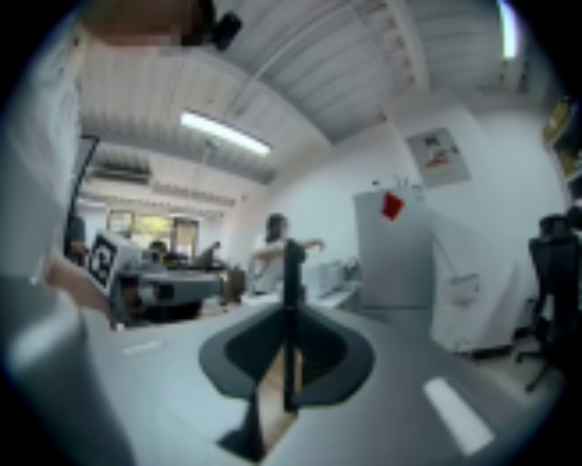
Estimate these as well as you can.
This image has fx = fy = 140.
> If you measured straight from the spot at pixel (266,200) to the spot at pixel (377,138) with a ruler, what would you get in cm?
234
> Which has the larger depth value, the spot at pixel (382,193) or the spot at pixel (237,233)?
spot at pixel (237,233)
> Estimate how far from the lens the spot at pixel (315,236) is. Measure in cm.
202
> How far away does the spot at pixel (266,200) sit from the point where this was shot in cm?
296
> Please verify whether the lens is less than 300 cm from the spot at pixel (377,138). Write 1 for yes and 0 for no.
1
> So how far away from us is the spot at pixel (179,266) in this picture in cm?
97
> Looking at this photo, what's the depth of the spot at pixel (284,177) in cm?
264
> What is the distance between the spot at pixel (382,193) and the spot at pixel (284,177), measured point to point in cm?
211
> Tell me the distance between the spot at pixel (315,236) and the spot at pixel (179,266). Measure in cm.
169
